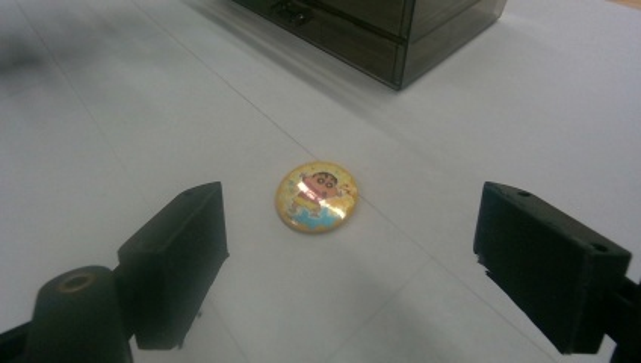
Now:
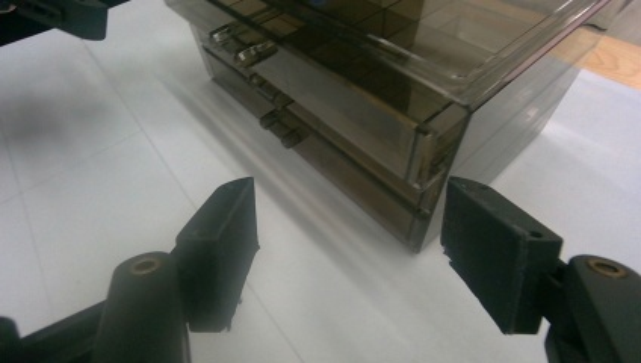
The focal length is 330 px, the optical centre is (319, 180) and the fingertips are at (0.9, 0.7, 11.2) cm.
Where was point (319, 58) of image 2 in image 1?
out of view
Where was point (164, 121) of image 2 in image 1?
[184, 23]
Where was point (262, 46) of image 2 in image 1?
out of view
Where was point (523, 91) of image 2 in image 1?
out of view
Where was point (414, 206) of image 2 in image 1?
[397, 35]
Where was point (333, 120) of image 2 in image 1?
out of view
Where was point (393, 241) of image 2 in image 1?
[380, 87]
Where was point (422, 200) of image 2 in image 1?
[402, 28]
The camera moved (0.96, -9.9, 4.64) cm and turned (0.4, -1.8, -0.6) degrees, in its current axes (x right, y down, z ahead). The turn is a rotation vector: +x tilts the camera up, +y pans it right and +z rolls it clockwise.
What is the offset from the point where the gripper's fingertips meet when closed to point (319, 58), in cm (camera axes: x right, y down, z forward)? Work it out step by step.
Match in image 1: out of view, so can't triangulate
Estimated depth ≈ 13.1 cm
Right of the camera = (x - centre x) * depth / focal length = (319 - 319) * 13.1 / 330 = 0.0 cm
Down from the camera = (y - centre y) * depth / focal length = (58 - 180) * 13.1 / 330 = -4.8 cm
Offset = (right, down, depth) - fingertips = (0.0, -4.8, 13.1) - (0.9, 0.7, 11.2) = (-0.9, -5.5, 1.9) cm
Between the fingers? no
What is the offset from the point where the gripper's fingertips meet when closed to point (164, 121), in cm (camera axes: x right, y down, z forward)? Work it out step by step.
Match in image 1: (184, 23)
Lens distortion: small
Corrected for the turn = (184, 23) rotated by (-0.4, 1.8, 0.6) degrees = (198, 26)
Disparity in y = 26 - 121 = -95 px
Pixels from centre = 26 - 180 = -154 px
Depth = (focal length * move down - pixels from centre * move ahead) / disparity = (330 * (-9.9) - (-154) * 4.64) / (-95) = (-3267 - (-714.56)) / (-95) = -2552.44 / (-95) = 26.9 cm
Right of the camera ≈ -12.8 cm
Down from the camera ≈ -4.9 cm
Offset = (right, down, depth) - fingertips = (-12.8, -4.9, 26.9) - (0.9, 0.7, 11.2) = (-13.7, -5.6, 15.7) cm
Between the fingers? no
